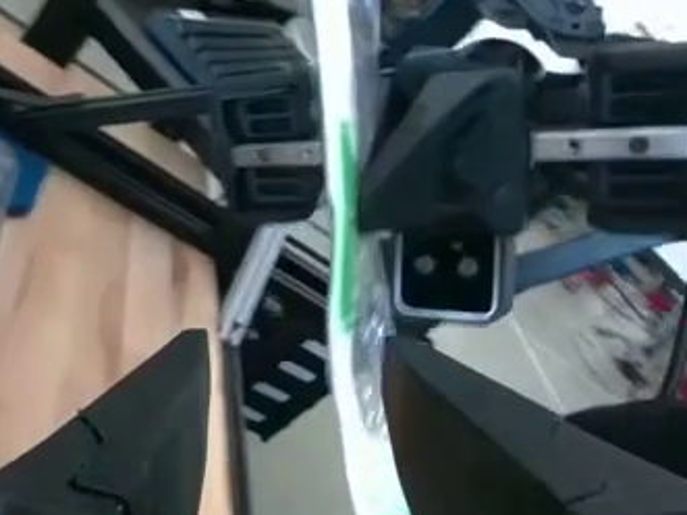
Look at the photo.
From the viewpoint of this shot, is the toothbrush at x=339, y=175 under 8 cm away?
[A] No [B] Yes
[A] No
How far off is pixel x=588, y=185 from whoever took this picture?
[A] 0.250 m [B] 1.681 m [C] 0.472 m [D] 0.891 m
[A] 0.250 m
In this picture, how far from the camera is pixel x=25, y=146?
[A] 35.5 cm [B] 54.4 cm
[B] 54.4 cm
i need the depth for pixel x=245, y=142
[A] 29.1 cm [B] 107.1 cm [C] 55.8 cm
[A] 29.1 cm
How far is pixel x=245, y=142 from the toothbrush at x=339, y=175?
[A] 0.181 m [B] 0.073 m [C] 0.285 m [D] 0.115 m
[D] 0.115 m
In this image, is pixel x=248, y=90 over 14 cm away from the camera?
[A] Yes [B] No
[A] Yes
